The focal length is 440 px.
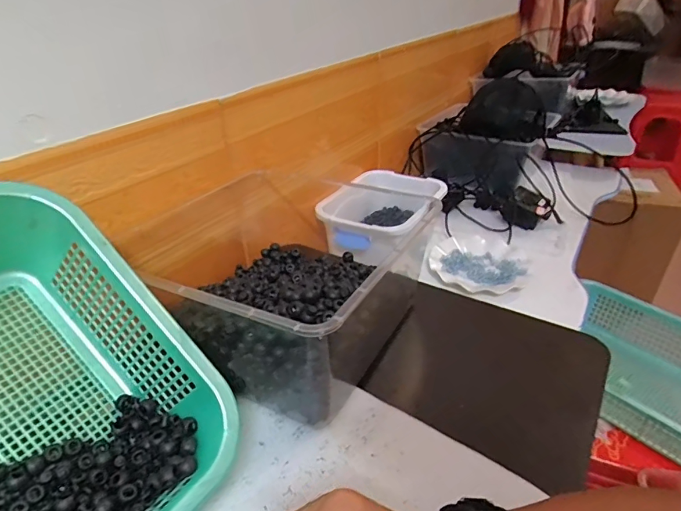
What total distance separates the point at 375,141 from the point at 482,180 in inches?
12.17

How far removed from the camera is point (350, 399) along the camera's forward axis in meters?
0.47

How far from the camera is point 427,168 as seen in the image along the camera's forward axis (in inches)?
51.42

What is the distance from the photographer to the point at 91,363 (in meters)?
0.42

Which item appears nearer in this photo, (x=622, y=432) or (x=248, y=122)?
(x=248, y=122)

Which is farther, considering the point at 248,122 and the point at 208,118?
the point at 248,122

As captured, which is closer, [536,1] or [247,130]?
[247,130]

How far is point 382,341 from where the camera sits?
1.694ft

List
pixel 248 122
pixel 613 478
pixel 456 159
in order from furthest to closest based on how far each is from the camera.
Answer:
pixel 456 159 > pixel 613 478 > pixel 248 122

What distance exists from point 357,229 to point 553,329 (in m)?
0.37

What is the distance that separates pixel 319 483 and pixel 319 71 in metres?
0.66

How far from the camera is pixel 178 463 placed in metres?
0.35

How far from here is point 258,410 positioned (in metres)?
0.46

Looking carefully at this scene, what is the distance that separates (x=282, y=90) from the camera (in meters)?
0.70

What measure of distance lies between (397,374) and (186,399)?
0.24m

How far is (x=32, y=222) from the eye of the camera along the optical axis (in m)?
0.38

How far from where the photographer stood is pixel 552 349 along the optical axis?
1.708 ft

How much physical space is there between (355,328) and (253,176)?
1.145 feet

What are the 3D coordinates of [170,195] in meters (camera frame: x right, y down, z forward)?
(-0.217, -0.077, 0.567)

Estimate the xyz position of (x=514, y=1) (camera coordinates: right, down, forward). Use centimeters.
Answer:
(85.3, -124.9, 217.6)

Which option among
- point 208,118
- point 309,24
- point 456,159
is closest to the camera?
point 208,118

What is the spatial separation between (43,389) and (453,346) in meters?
0.43

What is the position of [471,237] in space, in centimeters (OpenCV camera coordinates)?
(28.9, -4.1, 98.0)
